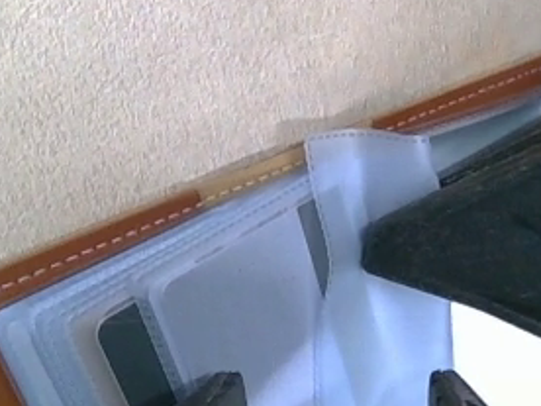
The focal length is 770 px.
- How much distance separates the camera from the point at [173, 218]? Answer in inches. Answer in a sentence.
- The range from the camera to the point at [173, 218] is 6.3 in.
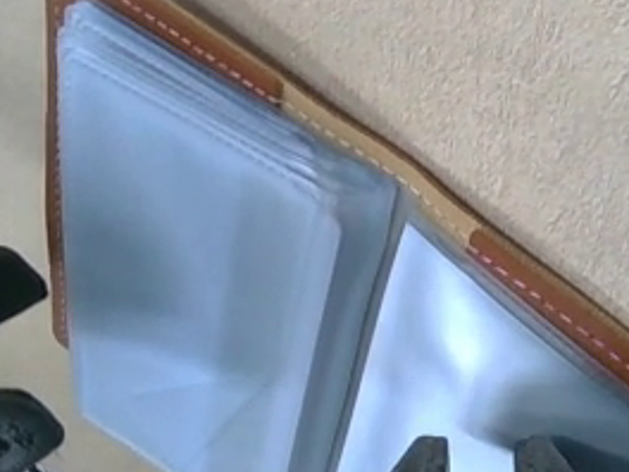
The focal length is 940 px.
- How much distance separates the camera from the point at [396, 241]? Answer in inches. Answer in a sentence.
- The range from the camera to the point at [396, 241] is 6.0 in.
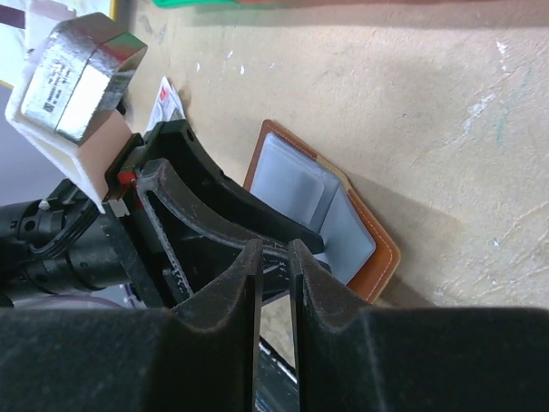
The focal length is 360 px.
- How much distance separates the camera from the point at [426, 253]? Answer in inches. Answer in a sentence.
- The range from the camera to the point at [426, 253] is 7.8 in.
